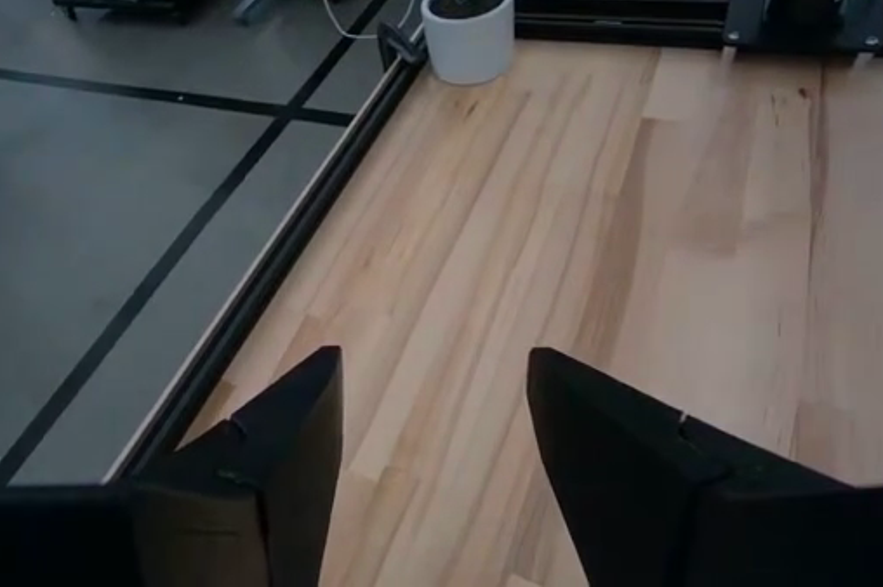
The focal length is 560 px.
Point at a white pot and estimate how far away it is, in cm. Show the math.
Location: (471, 42)
Endpoints: (426, 38), (514, 28)
Span in the image = √((514 - 426)² + (38 - 28)²) = 89 px
Actual span ≈ 9.2 cm
Distance = focal length · actual span / span in the image = 560 · 9.2 / 89 = 57.9 cm
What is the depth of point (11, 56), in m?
2.931
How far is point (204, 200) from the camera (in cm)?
192.4
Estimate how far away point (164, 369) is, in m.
1.512
